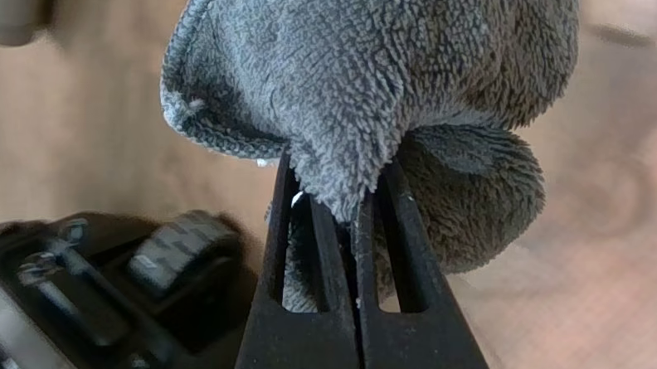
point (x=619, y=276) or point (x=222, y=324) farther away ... point (x=222, y=324)
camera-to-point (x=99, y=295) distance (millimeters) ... 475
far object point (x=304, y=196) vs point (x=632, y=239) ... point (x=632, y=239)
